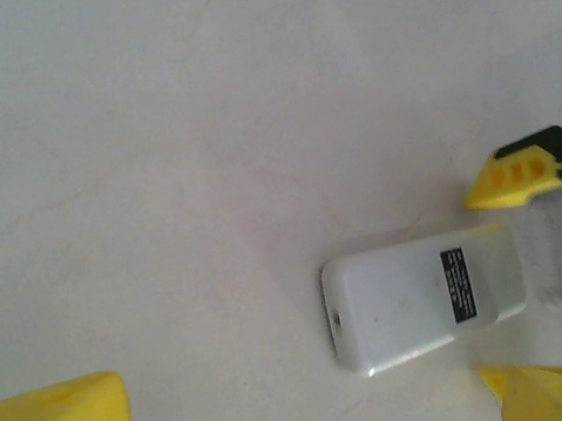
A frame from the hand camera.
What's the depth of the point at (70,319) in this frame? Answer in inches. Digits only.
6
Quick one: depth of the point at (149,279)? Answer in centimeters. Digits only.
18
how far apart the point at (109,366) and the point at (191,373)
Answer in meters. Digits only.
0.03
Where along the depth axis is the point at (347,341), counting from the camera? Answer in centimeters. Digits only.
20
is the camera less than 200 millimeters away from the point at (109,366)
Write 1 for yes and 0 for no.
1
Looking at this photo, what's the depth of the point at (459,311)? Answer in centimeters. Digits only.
23
